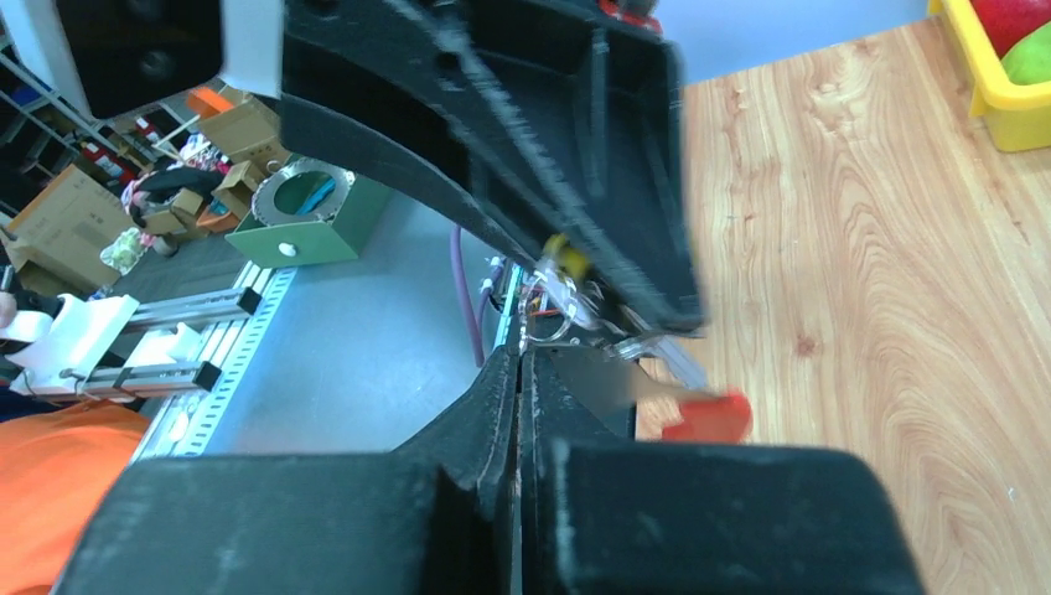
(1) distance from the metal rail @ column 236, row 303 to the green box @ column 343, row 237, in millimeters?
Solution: about 183 millimeters
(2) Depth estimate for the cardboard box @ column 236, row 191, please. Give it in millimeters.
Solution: about 2804 millimeters
